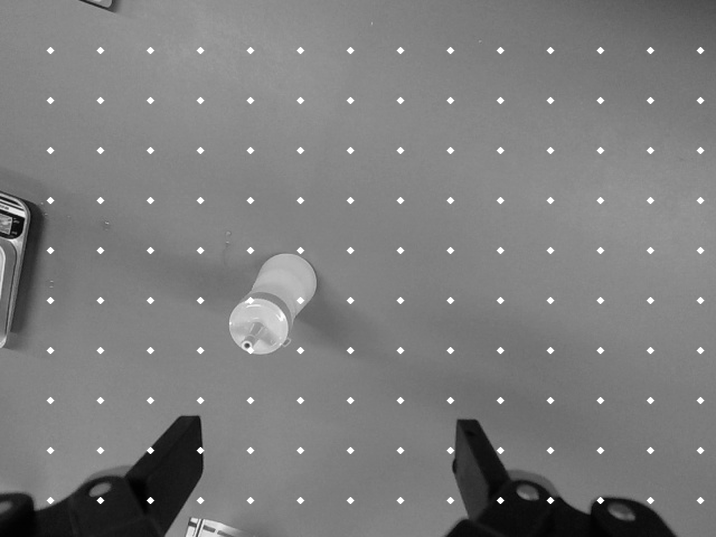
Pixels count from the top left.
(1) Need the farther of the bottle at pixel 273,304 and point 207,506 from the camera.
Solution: Point 207,506 is more distant.
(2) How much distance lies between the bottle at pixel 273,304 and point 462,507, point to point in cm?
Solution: Roughly 43.0 cm in a straight line.
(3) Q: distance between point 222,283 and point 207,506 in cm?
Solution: 33.6 cm
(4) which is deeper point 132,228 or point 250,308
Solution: Point 132,228 is more distant.
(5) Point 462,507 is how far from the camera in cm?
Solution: About 59.7 cm from the camera.
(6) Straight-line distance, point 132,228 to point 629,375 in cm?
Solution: It comes to 64.7 cm.
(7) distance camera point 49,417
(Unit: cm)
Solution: Roughly 59.6 cm from the viewpoint.
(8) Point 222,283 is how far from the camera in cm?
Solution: It's about 54.0 cm away.
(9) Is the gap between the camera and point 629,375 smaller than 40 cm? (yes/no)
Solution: No
